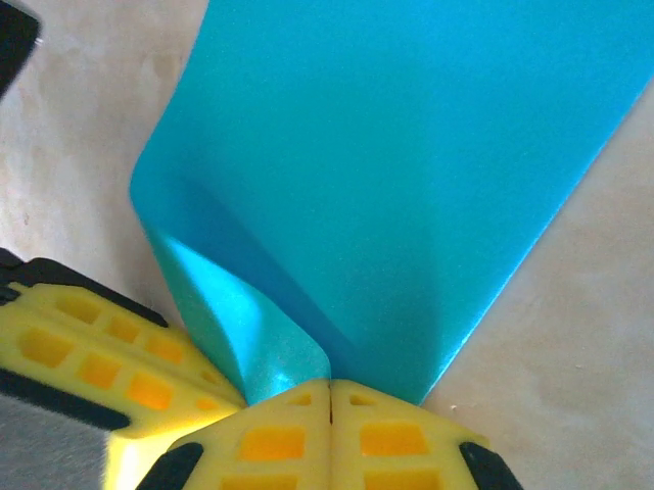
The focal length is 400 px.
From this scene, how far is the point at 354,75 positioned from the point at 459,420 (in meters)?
0.074

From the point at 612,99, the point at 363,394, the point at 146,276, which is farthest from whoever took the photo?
the point at 146,276

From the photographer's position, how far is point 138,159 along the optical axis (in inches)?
4.97

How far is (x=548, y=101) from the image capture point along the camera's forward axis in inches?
2.60

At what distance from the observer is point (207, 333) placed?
0.110 m

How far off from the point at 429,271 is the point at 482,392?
0.025m

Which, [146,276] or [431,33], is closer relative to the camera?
[431,33]

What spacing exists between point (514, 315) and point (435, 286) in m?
0.015

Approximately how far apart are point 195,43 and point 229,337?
8.0 centimetres

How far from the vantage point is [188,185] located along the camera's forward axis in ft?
0.376

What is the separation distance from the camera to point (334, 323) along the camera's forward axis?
9.1 cm

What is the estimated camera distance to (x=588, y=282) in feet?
0.214

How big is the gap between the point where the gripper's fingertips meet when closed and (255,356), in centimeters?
2.2

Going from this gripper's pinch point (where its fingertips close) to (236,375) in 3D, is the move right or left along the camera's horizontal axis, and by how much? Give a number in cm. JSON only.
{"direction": "left", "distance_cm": 2.5}

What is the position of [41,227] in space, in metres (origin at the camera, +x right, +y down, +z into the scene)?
(-0.123, -0.010, 0.171)

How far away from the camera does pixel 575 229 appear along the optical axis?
0.066m

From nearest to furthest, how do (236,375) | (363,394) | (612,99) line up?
(612,99) → (363,394) → (236,375)

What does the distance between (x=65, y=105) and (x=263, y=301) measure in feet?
0.389

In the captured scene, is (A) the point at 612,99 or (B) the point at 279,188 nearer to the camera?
(A) the point at 612,99

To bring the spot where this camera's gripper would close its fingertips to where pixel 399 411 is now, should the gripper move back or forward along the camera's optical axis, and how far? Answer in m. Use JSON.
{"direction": "back", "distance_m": 0.019}

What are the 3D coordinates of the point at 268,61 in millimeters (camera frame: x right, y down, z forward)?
(-14, -45, 96)

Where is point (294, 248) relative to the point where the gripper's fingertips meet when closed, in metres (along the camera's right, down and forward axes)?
(-0.008, -0.036, 0.002)

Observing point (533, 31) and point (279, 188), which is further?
point (279, 188)

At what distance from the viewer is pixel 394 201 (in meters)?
0.082

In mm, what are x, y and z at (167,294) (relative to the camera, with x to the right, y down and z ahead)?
(-51, 14, 127)

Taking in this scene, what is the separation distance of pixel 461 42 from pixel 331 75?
2.8 cm

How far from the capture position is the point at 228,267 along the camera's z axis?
0.106m
